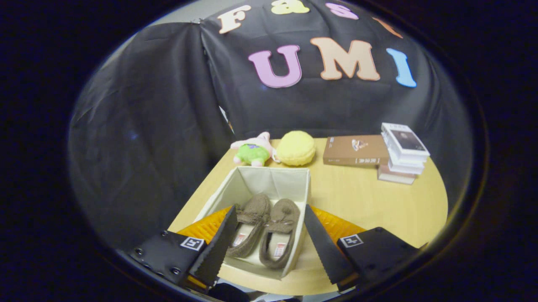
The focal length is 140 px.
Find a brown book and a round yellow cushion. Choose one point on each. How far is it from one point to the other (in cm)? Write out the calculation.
Brown book: at (354, 150), depth ≈ 48.9 cm
Round yellow cushion: at (296, 149), depth ≈ 52.1 cm
Gap in the image plane ≈ 23.9 cm
Depth gap = 52.1 - 48.9 = 3.2 cm
Straight-line distance = sqrt(gap in the image plane^2 + depth gap^2) = sqrt(23.9^2 + 3.2^2) = 24.1 cm
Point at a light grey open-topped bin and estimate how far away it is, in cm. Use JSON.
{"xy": [283, 183], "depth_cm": 35.4}
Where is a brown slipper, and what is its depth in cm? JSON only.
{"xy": [280, 227], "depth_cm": 30.6}
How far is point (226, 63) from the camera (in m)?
0.719
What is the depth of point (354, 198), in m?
0.373
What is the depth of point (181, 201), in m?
0.527
